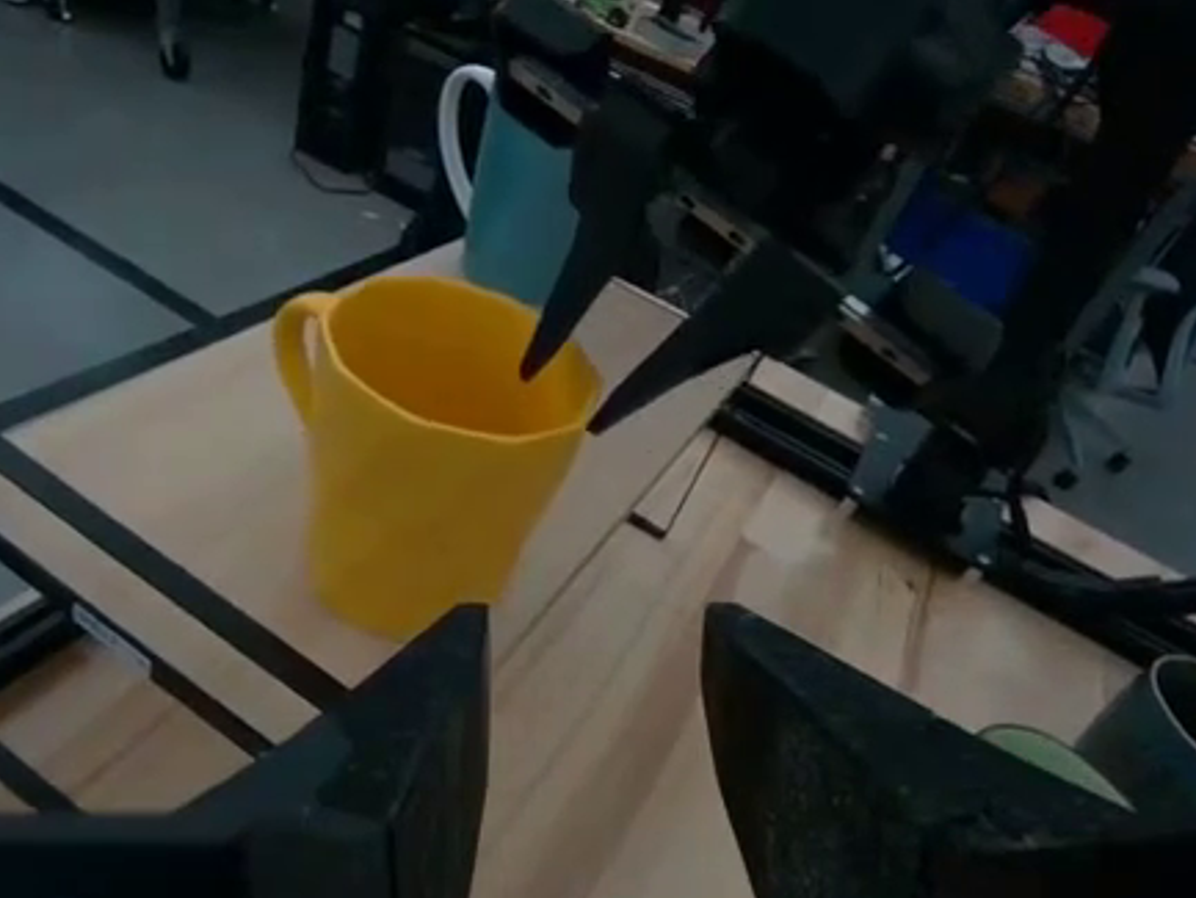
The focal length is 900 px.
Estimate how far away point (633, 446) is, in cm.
44.6
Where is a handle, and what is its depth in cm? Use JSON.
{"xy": [454, 84], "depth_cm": 52.8}
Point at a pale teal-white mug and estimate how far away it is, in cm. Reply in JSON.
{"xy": [515, 208], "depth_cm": 48.9}
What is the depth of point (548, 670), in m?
0.516
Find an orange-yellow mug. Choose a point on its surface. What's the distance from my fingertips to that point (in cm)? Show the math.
Where the fingertips would meet: pixel (608, 652), depth ≈ 11.0 cm
Orange-yellow mug: pixel (443, 435), depth ≈ 24.6 cm
Forward = object depth − fingertip depth = 24.6 − 11.0 = 13.6 cm
Right of the fingertips ≈ -3.3 cm
Down from the fingertips ≈ -3.6 cm
Straight-line distance = √(forward² + right² + down²) = √(13.6² + (-3.3)² + (-3.6)²) = 14.5 cm
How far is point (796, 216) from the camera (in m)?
0.272
